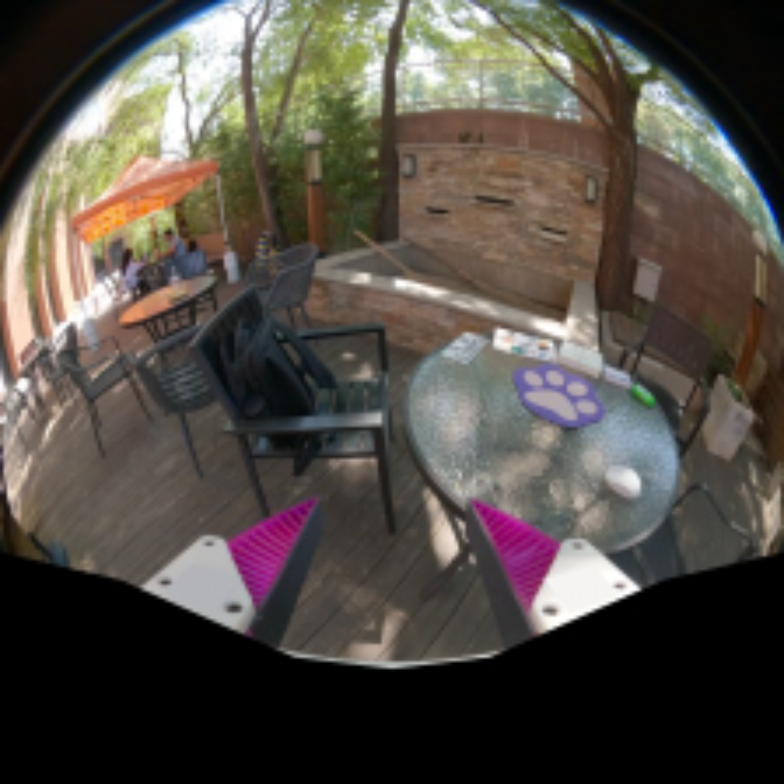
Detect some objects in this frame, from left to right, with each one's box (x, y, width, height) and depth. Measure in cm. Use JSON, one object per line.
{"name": "round wooden table", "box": [119, 276, 98, 67], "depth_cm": 134.5}
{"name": "black metal chair", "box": [189, 287, 207, 245], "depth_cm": 78.6}
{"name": "black backpack", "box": [220, 318, 116, 158], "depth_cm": 82.4}
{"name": "black metal chair", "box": [245, 245, 73, 84], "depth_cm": 186.5}
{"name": "wooden lamp post", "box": [304, 130, 22, 126], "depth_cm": 257.3}
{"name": "purple paw print mat", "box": [514, 364, 92, 63], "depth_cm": 72.2}
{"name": "white computer mouse", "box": [606, 466, 34, 34], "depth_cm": 46.0}
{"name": "green marker", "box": [630, 385, 24, 21], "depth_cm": 70.6}

